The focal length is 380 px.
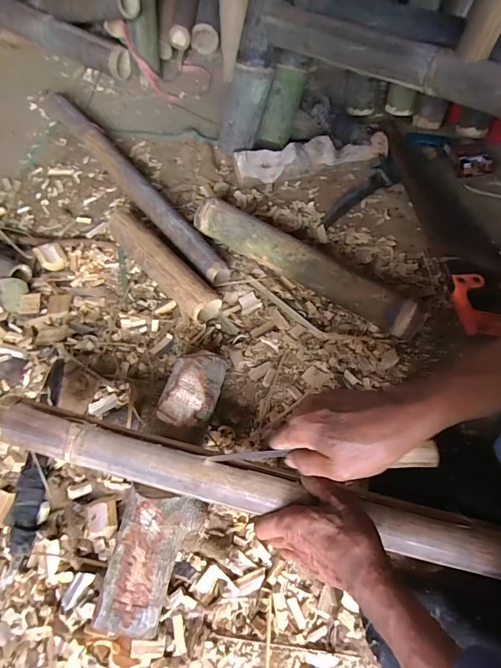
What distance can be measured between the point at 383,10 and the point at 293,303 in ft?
1.630

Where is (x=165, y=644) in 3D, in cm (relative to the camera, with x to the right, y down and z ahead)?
(-9.5, 34.5, 42.7)

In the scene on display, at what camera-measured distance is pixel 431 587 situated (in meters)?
0.430

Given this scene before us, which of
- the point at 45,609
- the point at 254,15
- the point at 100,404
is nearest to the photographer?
the point at 45,609

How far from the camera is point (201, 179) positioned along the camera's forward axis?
0.780 metres

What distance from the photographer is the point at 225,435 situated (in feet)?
1.777

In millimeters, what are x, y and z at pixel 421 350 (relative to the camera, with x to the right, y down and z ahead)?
(267, 26, 599)

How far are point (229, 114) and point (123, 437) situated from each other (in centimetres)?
61.1

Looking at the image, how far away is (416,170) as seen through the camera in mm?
763

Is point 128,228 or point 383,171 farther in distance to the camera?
point 383,171

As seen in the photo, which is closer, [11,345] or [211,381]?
[211,381]

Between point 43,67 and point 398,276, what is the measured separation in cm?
101.6

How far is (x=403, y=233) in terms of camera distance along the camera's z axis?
70.5cm

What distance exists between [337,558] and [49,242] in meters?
0.684

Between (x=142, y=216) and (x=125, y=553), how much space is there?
0.573 meters

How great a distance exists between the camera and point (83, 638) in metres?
0.424

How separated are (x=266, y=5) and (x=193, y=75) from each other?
380mm

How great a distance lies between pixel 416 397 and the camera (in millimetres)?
333

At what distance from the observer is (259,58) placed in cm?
66.1

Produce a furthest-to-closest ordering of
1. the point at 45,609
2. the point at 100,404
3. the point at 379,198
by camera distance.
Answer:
the point at 379,198, the point at 100,404, the point at 45,609

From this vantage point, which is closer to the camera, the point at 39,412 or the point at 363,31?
the point at 39,412

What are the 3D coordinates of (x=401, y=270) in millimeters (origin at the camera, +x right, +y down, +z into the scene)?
(264, -110, 668)

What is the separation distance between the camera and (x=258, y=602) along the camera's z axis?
44.6 cm
